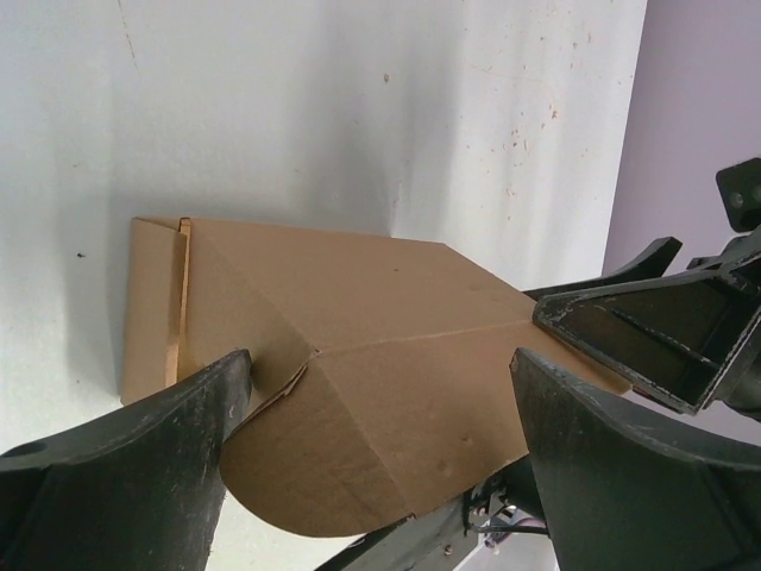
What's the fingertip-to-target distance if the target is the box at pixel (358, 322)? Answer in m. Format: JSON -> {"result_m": 0.008}
